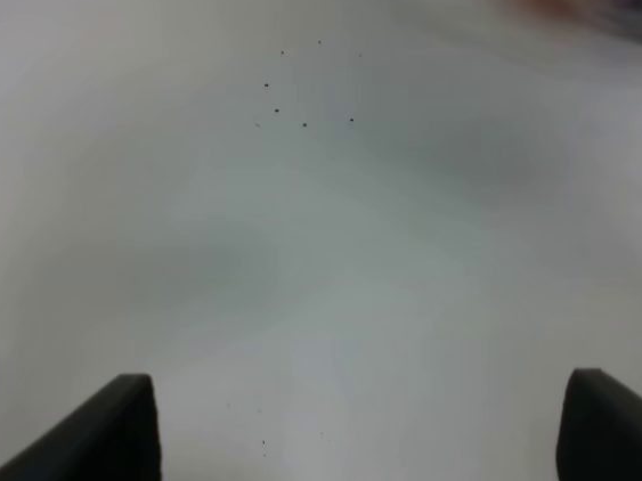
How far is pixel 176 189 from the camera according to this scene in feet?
1.310

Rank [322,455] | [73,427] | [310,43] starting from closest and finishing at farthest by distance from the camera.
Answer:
[73,427] → [322,455] → [310,43]

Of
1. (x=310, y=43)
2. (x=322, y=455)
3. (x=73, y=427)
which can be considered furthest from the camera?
(x=310, y=43)

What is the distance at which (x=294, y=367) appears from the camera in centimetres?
34.2

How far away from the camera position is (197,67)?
0.438 metres

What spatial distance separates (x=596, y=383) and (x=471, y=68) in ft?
1.161

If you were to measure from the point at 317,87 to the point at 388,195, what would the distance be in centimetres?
8.7

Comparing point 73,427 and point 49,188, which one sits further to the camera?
point 49,188

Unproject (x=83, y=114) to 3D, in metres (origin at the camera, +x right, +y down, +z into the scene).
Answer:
(-0.141, -0.075, 0.421)

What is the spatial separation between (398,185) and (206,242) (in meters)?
0.114

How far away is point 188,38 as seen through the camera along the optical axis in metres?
0.449

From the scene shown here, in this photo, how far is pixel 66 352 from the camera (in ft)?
1.139

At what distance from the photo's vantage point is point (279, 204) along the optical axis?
39.5cm

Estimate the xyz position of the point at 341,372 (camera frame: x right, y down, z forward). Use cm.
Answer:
(1.0, 6.5, 34.0)

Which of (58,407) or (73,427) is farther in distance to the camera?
(58,407)

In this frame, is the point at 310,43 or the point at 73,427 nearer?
the point at 73,427

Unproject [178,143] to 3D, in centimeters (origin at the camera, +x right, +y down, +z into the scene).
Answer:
(-8.4, -5.7, 41.3)

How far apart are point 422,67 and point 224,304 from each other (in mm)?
197

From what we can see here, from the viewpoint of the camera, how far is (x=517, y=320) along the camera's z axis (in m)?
0.356

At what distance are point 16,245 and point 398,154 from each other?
0.219 m

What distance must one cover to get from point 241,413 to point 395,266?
4.47 inches

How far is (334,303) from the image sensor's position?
1.189 ft

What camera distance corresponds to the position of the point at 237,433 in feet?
1.059
